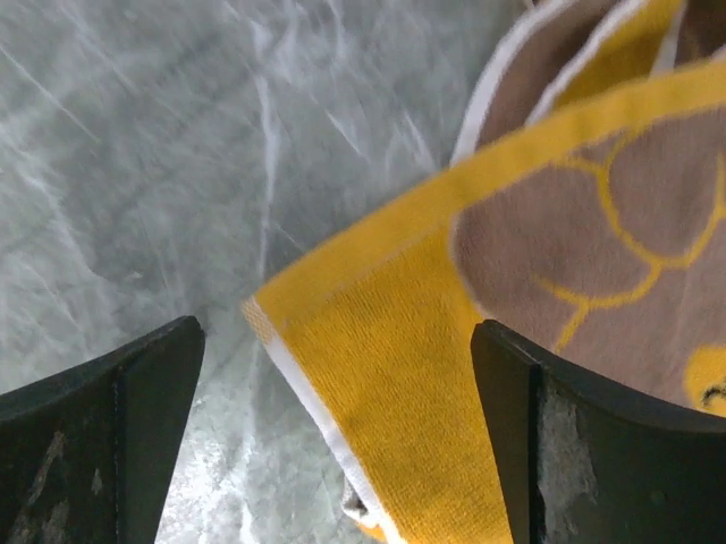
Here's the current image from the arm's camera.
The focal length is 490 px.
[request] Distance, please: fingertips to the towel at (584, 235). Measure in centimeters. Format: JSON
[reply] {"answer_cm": 9.1}
